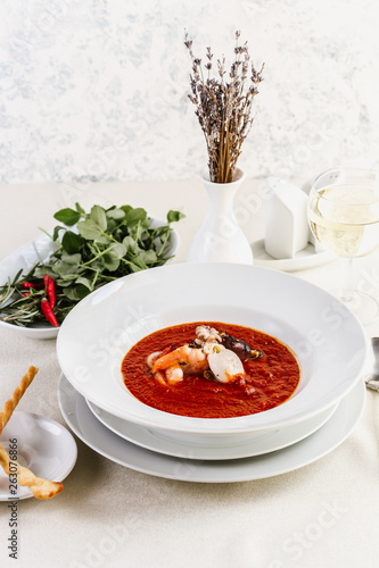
The estimated width of the red chili pepper at 50,289 is 0.4 inches.
At full length, the red tomato soup measures close to 6.2 inches.
Judging from the image, the white dinner plate at 212,301 is about 11.6 inches long.
The distance from the dried lavender bunch at 224,107 to the white dinner plate at 212,301 is 7.8 inches.
